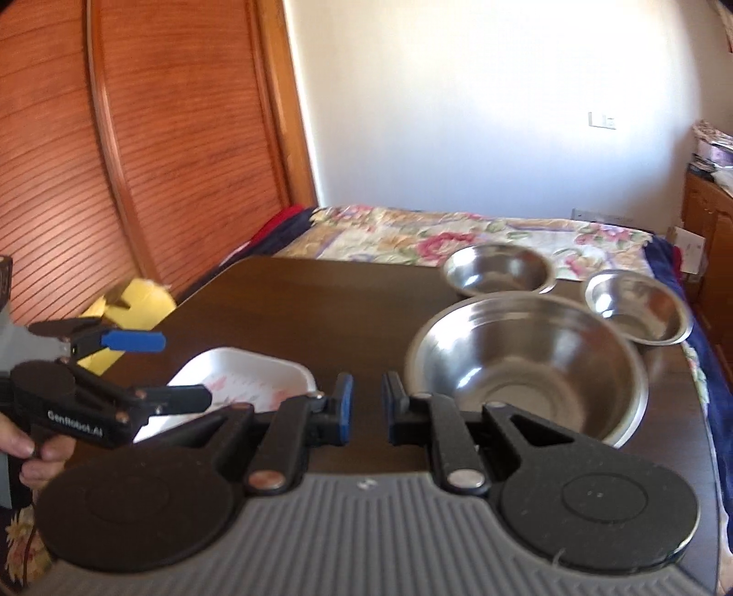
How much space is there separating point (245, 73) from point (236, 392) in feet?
4.08

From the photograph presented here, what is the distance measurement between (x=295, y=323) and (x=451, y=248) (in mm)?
830

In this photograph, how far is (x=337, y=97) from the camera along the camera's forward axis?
1943 mm

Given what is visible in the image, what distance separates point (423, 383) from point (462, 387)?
2.43 inches

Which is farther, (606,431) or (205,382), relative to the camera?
(205,382)

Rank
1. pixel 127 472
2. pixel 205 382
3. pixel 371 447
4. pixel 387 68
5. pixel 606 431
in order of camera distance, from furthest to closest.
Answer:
1. pixel 387 68
2. pixel 205 382
3. pixel 371 447
4. pixel 606 431
5. pixel 127 472

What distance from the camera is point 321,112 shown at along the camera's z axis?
2.05 meters

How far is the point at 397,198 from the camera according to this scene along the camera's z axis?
217.9cm

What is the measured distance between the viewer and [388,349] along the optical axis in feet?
1.10

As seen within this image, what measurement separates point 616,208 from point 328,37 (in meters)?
2.09

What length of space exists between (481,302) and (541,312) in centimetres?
5.3

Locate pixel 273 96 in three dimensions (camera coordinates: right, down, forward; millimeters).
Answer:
(-385, -825, 1148)

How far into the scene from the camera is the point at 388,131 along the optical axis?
1953 mm

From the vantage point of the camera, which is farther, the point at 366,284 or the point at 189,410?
the point at 366,284

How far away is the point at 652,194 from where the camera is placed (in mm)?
1381

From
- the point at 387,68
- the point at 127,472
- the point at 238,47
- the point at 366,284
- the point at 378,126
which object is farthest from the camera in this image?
the point at 378,126

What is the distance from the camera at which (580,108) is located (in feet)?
4.50

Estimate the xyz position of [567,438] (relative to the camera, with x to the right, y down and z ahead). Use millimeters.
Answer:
(48, 32, 67)

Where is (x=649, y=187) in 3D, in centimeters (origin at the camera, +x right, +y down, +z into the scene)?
(161.6, -66.5, 137.3)

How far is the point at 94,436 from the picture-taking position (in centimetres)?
11.3

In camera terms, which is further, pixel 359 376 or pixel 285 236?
pixel 285 236

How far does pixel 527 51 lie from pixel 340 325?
1.92 m

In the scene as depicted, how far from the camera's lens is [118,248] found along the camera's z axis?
0.77 meters
